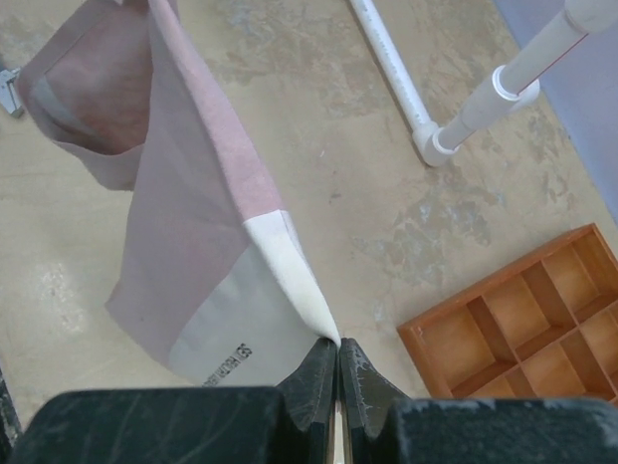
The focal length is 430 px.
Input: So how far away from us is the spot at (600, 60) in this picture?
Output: 19.5 in.
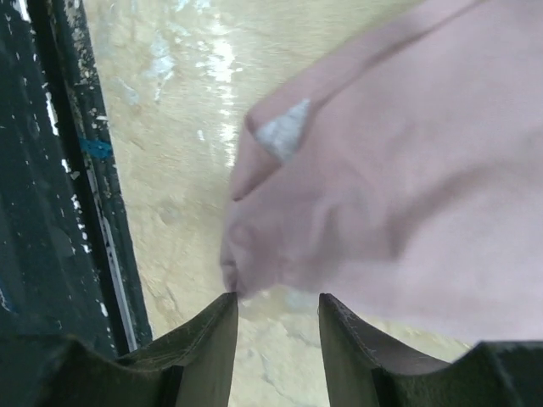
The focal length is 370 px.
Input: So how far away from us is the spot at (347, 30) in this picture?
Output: 5.1 in.
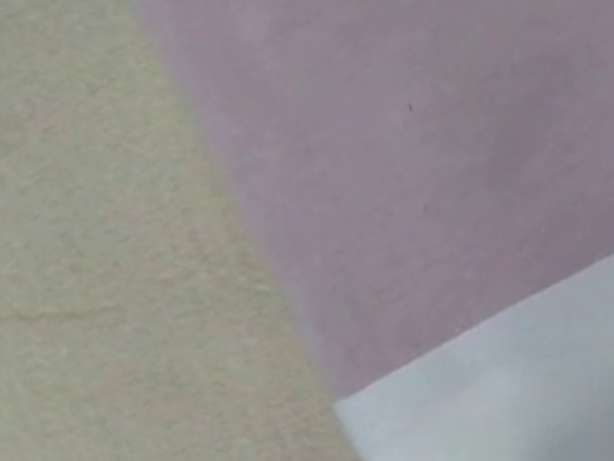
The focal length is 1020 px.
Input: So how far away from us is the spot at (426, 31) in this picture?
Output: 6.6 in.
